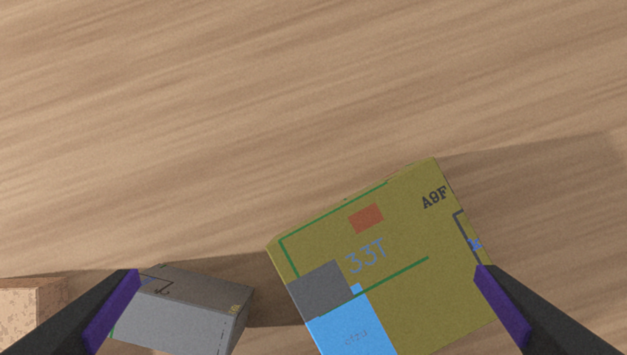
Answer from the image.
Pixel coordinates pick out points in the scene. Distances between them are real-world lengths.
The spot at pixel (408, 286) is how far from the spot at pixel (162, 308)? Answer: about 4.1 inches
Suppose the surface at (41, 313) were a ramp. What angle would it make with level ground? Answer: about 87 deg
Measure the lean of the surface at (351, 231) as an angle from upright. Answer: about 90 deg
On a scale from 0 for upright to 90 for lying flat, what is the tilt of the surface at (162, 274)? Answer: about 0 deg
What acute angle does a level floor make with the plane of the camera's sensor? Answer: about 2 deg
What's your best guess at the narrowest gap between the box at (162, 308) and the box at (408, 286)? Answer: about 0.9 inches
